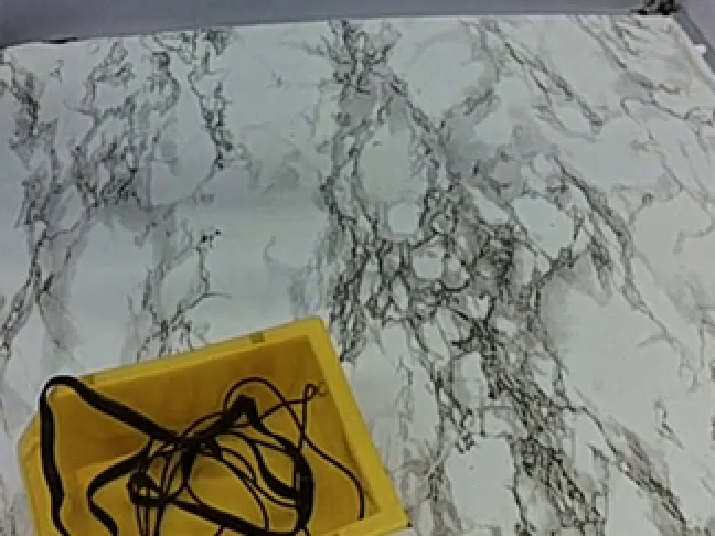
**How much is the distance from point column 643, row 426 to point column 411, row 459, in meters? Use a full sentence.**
The vector from point column 643, row 426 to point column 411, row 459 has a length of 0.148 meters.

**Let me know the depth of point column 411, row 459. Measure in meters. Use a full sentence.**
Point column 411, row 459 is at a depth of 0.428 meters.

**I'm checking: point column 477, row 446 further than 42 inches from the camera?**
No.

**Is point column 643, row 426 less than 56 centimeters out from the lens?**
Yes.

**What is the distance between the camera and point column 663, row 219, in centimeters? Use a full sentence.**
The camera sees point column 663, row 219 at a depth of 55.2 centimeters.

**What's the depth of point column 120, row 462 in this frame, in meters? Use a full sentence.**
In camera coordinates, point column 120, row 462 has a depth of 0.409 meters.

